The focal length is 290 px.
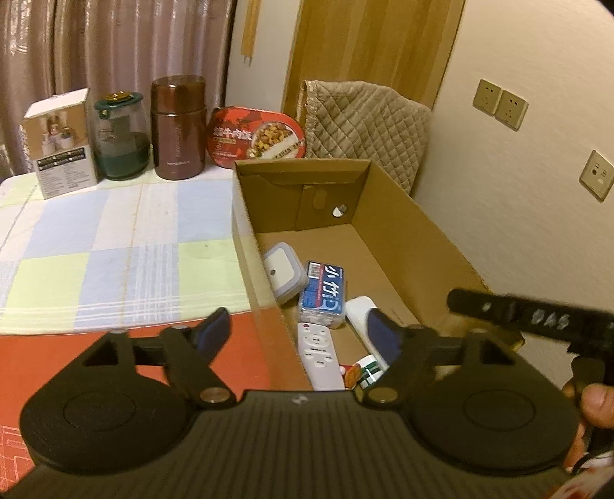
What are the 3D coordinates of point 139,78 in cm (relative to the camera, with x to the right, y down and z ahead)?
(-75.3, -77.4, 102.6)

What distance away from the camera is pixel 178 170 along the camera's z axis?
0.508 metres

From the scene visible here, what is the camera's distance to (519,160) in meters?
0.563

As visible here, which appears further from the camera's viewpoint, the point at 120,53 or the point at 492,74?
the point at 120,53

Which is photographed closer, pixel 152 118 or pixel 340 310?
pixel 340 310

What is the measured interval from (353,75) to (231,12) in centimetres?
83.9

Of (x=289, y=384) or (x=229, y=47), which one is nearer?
(x=289, y=384)

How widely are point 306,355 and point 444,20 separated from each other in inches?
36.07

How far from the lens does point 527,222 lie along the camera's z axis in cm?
57.2

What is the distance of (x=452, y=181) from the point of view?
2.584 feet

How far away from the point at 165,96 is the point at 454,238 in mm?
861

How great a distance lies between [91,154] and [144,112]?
0.132 m

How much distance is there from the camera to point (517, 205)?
1.944 feet

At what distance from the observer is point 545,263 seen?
20.90 inches

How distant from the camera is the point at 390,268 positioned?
414mm

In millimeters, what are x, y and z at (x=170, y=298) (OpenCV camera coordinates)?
(-164, 69, 334)

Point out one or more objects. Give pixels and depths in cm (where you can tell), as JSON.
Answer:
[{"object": "checked cloth", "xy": [114, 245], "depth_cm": 37.6}, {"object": "white carton", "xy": [61, 141]}, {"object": "blue pack", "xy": [322, 294], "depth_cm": 33.9}, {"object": "grey-lidded container", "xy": [283, 270], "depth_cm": 33.7}, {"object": "brown flask", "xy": [179, 127], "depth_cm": 45.9}, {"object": "white remote", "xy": [319, 355], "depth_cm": 28.1}]

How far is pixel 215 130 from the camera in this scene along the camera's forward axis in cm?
54.0
